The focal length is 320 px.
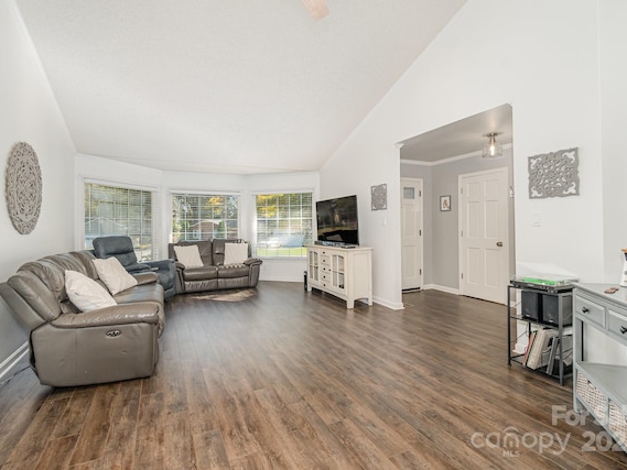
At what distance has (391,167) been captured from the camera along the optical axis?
171 inches

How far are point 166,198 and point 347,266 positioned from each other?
164 inches

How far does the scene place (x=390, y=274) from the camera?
4.44m

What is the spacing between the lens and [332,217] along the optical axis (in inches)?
210

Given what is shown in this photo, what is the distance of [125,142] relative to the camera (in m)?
4.81

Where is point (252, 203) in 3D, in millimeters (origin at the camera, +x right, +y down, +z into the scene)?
(-1352, -711, 7103)

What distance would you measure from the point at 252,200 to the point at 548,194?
5.60m

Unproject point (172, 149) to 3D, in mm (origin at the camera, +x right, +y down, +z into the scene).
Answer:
(-2290, -1394, 5171)

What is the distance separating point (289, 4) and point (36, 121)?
9.22 feet

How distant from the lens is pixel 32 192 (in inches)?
124

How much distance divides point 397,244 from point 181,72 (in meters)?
3.38

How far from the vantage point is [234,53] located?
136 inches

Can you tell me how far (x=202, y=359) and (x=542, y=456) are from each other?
94.9 inches

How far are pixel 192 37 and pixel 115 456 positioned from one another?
346cm

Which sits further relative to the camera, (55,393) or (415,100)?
(415,100)

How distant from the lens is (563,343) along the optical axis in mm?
2476

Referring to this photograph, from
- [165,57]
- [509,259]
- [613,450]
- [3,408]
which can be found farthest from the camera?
[509,259]

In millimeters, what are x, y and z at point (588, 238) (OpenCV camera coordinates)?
(1991, 24, 2311)

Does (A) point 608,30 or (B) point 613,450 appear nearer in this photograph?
(B) point 613,450

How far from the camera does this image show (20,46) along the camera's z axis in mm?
2860

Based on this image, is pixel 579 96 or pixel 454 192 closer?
pixel 579 96

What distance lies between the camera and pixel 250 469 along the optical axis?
58.2 inches

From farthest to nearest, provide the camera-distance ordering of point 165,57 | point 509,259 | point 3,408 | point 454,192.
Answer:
point 454,192 > point 509,259 > point 165,57 > point 3,408
